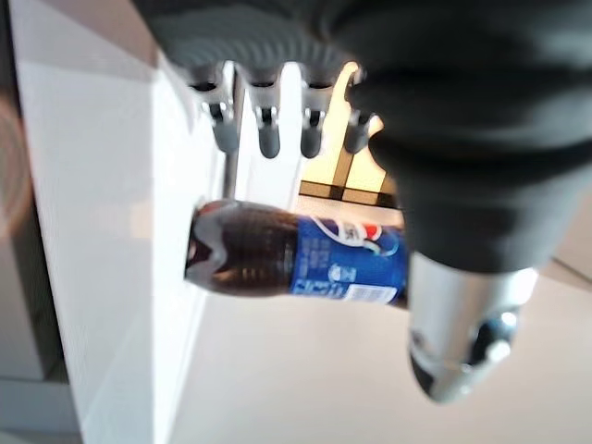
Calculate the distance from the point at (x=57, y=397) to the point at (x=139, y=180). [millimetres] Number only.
155
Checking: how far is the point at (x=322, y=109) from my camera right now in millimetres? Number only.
157
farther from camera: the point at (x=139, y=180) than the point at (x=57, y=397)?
Nope
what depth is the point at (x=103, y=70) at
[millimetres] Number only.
94
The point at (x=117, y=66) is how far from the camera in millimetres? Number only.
93
